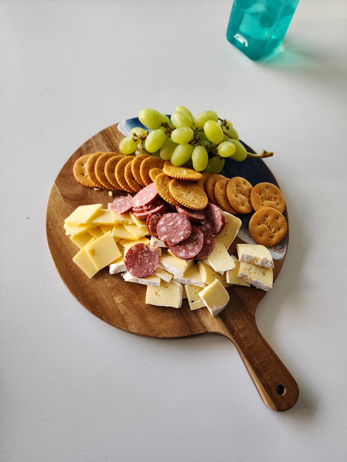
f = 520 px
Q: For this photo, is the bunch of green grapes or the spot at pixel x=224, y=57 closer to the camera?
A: The bunch of green grapes is the nearer one.
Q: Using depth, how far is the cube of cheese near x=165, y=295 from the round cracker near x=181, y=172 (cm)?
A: Close to 15.5 cm.
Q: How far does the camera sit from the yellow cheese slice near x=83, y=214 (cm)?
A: It's about 65.4 cm away.
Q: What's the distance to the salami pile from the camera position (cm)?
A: 62.0 cm or so.
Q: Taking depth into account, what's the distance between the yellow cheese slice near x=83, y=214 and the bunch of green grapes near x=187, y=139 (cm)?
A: Approximately 16.1 cm.
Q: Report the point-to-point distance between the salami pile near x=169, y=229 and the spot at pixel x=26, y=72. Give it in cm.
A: The distance is about 41.4 cm.
